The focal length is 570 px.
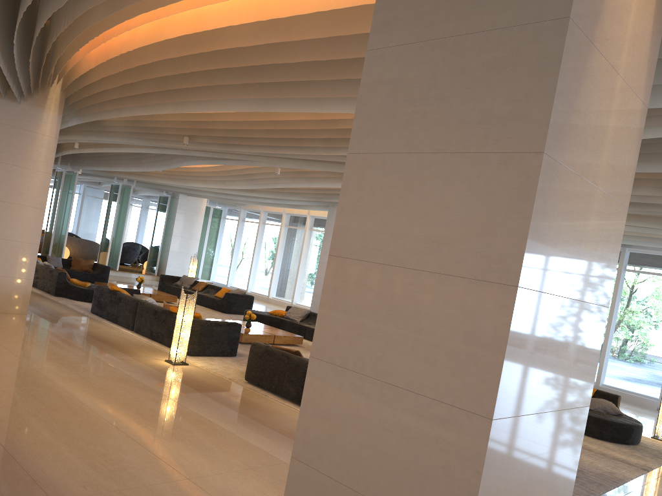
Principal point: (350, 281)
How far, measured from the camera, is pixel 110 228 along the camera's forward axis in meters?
21.1

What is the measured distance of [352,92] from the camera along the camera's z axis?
596 centimetres

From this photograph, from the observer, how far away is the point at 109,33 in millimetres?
6905

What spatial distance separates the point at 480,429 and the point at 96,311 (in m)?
10.2

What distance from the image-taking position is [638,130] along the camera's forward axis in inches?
136

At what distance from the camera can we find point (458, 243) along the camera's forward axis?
2.87 m

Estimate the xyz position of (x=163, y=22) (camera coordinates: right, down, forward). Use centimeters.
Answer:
(-208, -287, 635)

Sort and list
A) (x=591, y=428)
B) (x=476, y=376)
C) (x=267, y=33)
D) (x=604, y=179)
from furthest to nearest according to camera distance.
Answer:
(x=591, y=428) → (x=267, y=33) → (x=604, y=179) → (x=476, y=376)

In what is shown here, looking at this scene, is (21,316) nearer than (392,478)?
No

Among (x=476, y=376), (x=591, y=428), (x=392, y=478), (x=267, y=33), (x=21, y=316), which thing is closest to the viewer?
(x=476, y=376)

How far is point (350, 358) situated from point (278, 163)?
7828 mm

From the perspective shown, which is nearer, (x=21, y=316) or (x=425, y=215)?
(x=425, y=215)

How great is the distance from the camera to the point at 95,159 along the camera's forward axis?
18.0 meters

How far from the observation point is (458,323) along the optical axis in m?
2.82

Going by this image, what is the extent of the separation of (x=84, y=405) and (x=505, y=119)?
194 inches

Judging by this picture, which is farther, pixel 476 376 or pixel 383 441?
pixel 383 441

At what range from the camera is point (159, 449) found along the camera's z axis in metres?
4.91

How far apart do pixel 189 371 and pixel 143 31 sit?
14.4 ft

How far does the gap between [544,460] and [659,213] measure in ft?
22.9

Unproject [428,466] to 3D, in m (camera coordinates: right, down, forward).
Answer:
(0.38, 0.92, 2.84)

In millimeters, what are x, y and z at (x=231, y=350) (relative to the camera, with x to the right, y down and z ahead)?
(-1987, 1151, 9516)

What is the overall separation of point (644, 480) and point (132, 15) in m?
7.67

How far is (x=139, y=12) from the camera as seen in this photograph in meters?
5.70
